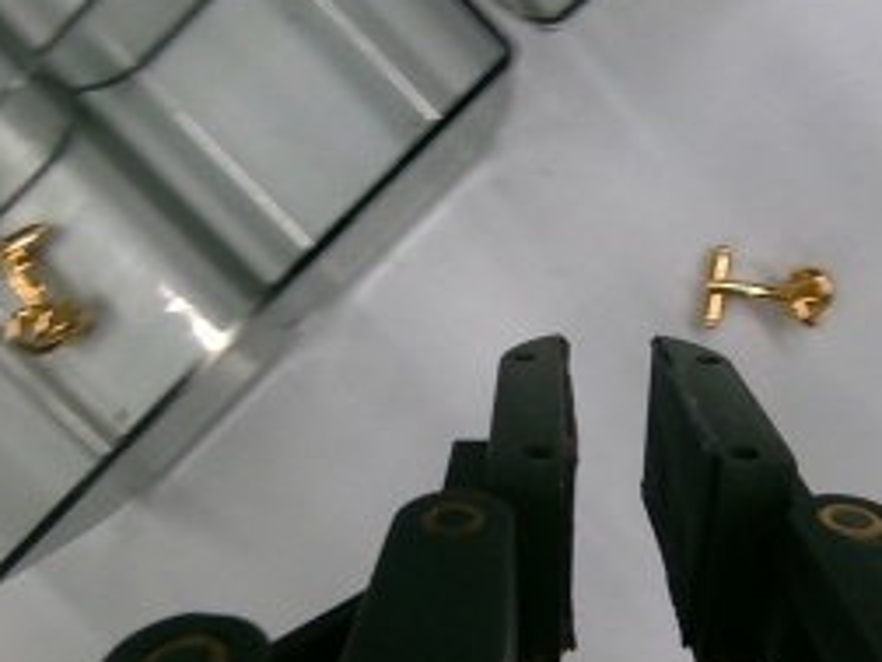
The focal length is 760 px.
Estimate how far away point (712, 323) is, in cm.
16.3
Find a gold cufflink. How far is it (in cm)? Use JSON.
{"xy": [50, 320], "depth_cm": 15.5}
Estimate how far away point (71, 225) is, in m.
0.16
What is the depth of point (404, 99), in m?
0.16
